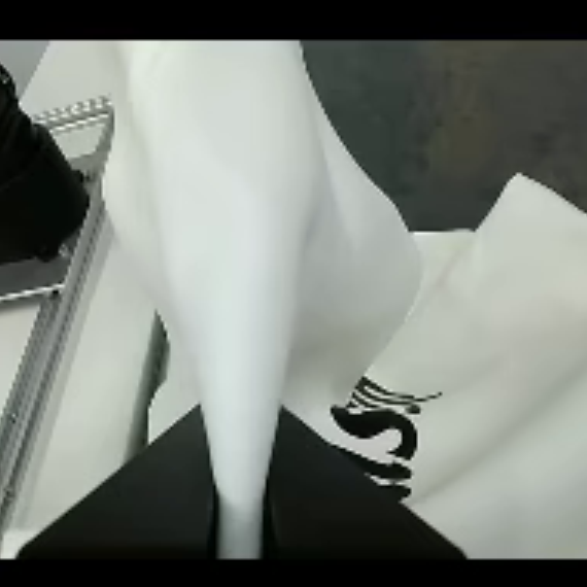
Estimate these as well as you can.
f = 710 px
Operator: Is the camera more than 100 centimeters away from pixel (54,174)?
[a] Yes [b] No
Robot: b
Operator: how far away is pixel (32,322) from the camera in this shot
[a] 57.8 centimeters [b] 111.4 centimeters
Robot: a
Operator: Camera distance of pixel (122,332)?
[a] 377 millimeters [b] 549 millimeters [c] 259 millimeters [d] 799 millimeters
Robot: b
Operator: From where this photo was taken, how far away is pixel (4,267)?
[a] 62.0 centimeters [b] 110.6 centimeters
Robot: a
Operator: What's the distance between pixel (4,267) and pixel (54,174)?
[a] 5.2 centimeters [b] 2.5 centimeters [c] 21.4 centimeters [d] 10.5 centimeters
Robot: d
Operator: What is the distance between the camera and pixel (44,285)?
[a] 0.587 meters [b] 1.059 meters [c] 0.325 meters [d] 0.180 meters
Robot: a
